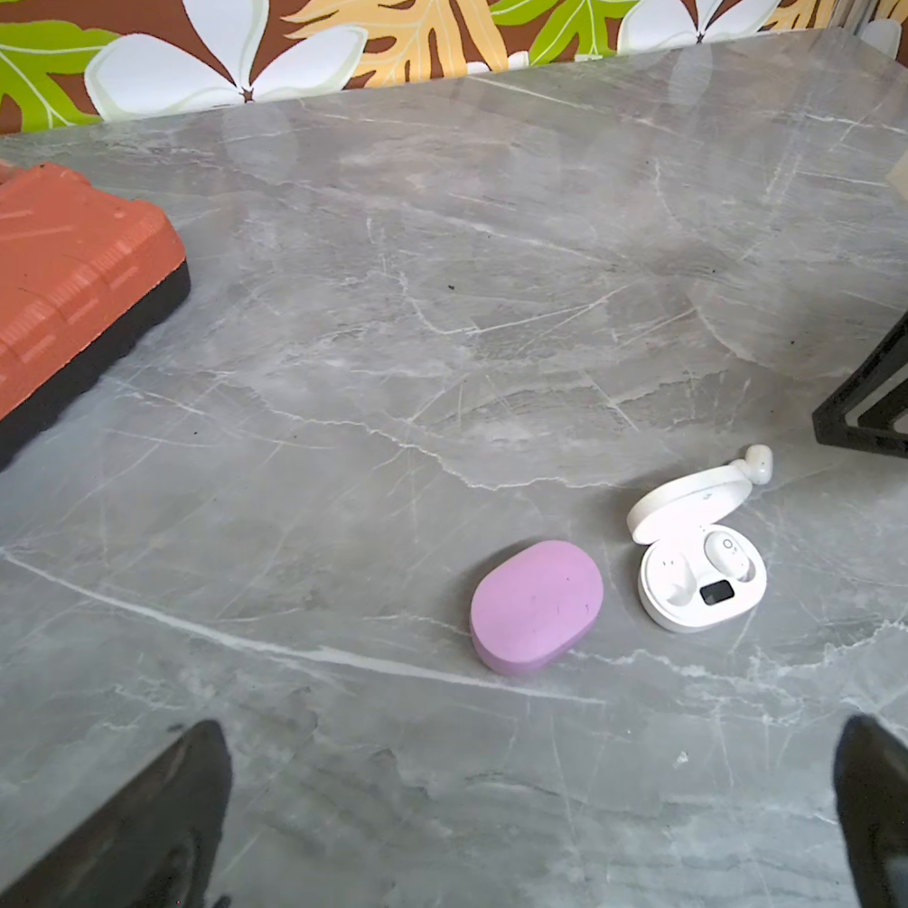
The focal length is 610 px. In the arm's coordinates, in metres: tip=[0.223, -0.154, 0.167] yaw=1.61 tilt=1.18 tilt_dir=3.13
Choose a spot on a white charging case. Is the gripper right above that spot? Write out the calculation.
White charging case: pixel (692, 596)
Going straight down, the gripper lands at: (477, 880)
Offset right in the image ~ 0.090 m
Offset up in the image ~ 0.094 m
Image right, in the arm's axes = (cos(yaw), sin(yaw)) = (cos(1.61), sin(1.61)) = (-0.039, 0.999)
Image up, in the arm's axes = (-sin(yaw), cos(yaw)) = (-0.999, -0.039)
Move = offset right * image right + offset up * image up = 0.090 * (-0.039, 0.999) + 0.094 * (-0.999, -0.039) = (-0.097, 0.086) m
Target = tip + move = (0.223, -0.154) + (-0.097, 0.086) = (0.126, -0.068) m
Length of the move = sqrt((-0.097)**2 + 0.086**2) = 0.130 m
Lined up (within 0.02 m)? 0.130 >= 0.02, so no
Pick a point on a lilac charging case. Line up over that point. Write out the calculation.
Lilac charging case: pixel (542, 593)
Going straight down, the gripper lands at: (477, 880)
Offset right in the image ~ 0.022 m
Offset up in the image ~ 0.088 m
Image right, in the arm's axes = (cos(yaw), sin(yaw)) = (cos(1.61), sin(1.61)) = (-0.039, 0.999)
Image up, in the arm's axes = (-sin(yaw), cos(yaw)) = (-0.999, -0.039)
Move = offset right * image right + offset up * image up = 0.022 * (-0.039, 0.999) + 0.088 * (-0.999, -0.039) = (-0.089, 0.019) m
Target = tip + move = (0.223, -0.154) + (-0.089, 0.019) = (0.134, -0.135) m
Length of the move = sqrt((-0.089)**2 + 0.019**2) = 0.091 m
Lined up before moving (within 0.02 m)? 0.091 >= 0.02, so no
